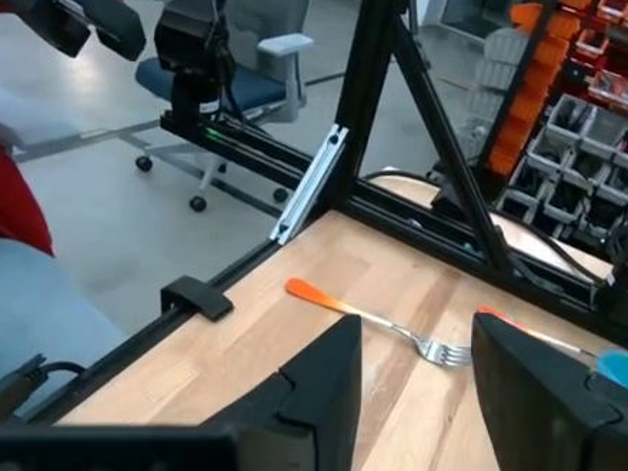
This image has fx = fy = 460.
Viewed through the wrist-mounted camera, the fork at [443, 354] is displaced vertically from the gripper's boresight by eighteen centimetres down.
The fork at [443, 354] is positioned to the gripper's right.
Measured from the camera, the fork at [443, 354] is forty-three centimetres away.
